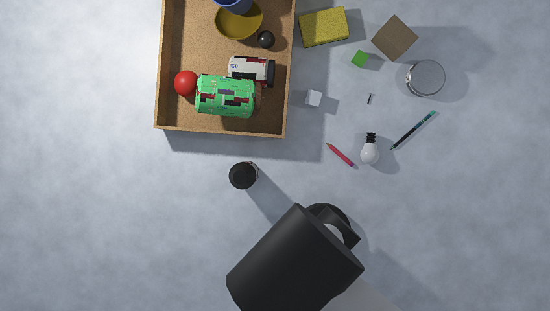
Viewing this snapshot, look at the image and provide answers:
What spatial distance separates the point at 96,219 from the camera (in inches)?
42.13

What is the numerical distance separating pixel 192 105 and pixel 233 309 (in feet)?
1.67

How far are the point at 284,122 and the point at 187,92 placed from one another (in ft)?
0.77

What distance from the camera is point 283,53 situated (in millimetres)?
1042

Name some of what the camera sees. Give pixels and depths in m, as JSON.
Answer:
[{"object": "bottle", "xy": [243, 174], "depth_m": 0.906}, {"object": "sponge", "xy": [323, 26], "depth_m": 1.008}, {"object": "bulb", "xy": [370, 149], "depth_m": 1.004}, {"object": "pen", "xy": [413, 129], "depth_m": 1.031}]

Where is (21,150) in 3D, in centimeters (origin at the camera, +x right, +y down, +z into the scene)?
(-62.9, -1.2, 107.2)

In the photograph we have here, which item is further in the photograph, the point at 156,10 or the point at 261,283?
the point at 156,10

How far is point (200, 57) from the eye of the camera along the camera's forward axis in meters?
1.05

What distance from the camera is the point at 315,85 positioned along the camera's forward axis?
1.04 metres

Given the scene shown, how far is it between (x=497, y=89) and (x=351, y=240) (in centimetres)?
52.0

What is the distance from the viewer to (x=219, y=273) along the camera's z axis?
106.3 cm

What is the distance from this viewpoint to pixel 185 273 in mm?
1066

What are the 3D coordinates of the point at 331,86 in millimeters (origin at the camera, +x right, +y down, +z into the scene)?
(135, -167, 1043)

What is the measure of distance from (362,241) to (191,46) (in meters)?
0.63

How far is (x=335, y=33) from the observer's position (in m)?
1.01

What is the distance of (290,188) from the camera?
1052mm

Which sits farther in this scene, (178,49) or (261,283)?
(178,49)
